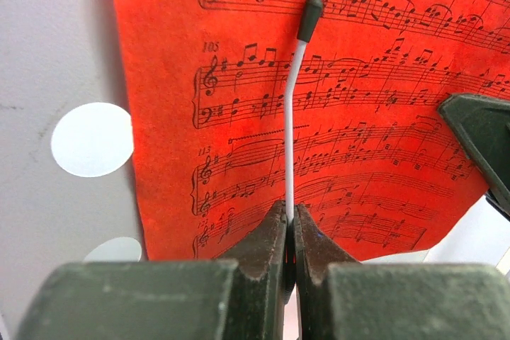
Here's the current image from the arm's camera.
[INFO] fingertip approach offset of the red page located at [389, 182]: 0.039 m
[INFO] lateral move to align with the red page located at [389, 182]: right 0.063 m
